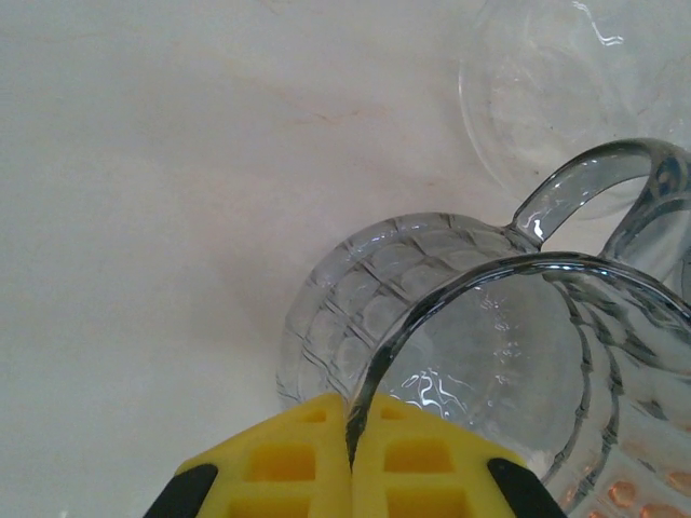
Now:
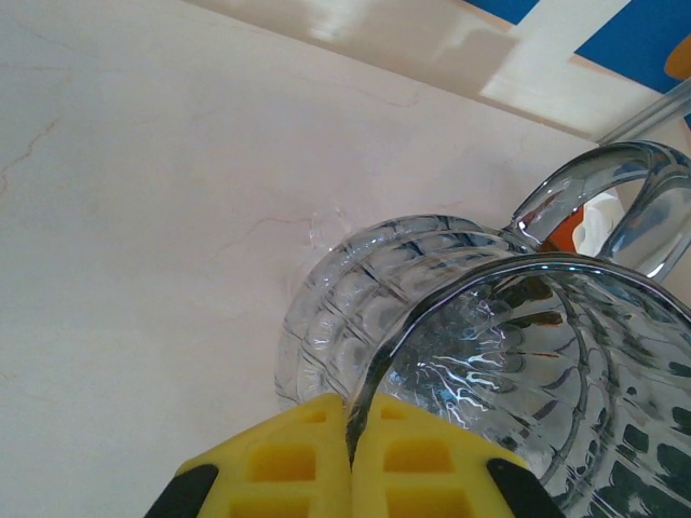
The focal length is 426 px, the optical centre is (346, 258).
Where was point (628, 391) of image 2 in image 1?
moved
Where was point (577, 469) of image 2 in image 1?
moved
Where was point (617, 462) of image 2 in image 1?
moved
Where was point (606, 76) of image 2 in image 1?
out of view
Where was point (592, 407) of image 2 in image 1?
moved
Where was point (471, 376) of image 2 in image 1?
moved
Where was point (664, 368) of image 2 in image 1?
moved
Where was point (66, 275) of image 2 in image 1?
out of view
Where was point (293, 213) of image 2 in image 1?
out of view
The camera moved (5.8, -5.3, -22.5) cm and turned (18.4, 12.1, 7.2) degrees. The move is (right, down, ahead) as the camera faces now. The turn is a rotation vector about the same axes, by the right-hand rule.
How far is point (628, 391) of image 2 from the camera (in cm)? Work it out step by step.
Same point in image 1: it moved, so can't triangulate
Depth by eye ≈ 12.9 cm
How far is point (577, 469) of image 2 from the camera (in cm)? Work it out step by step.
Same point in image 1: it moved, so can't triangulate
Depth by eye ≈ 13.5 cm
